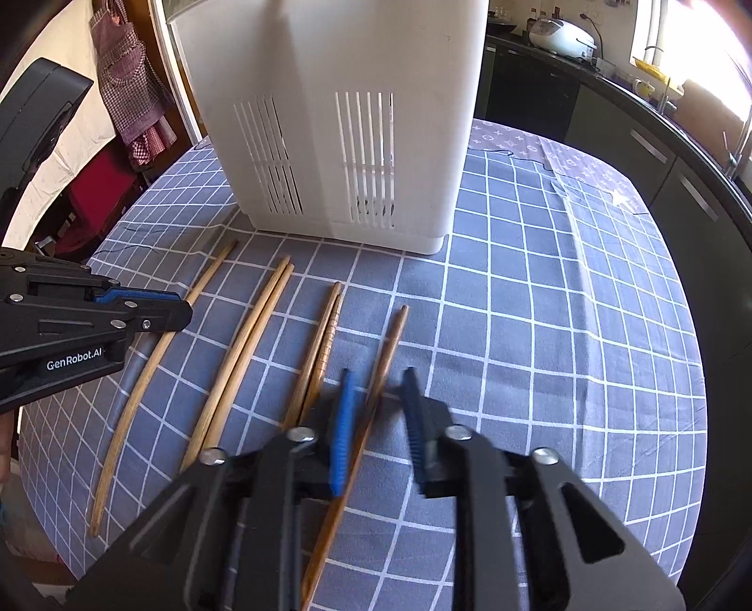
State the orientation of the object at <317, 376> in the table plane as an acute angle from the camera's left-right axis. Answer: 77°
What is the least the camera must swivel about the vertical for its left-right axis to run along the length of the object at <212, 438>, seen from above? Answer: 65°
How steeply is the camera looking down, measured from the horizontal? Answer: 58°
